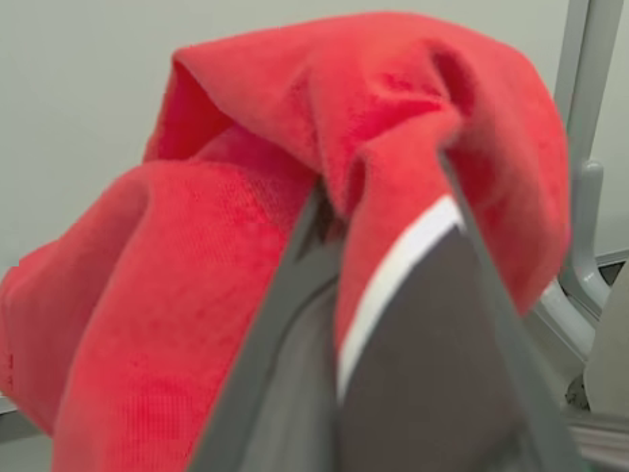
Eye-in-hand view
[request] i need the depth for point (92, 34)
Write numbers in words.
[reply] fifty-four centimetres
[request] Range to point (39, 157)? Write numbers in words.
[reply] fifty-eight centimetres
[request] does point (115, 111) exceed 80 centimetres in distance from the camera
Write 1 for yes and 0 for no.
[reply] 0
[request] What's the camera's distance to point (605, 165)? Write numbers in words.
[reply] eighty-three centimetres
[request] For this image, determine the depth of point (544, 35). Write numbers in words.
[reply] sixty-nine centimetres
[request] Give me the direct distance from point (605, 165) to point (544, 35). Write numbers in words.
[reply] twenty-three centimetres
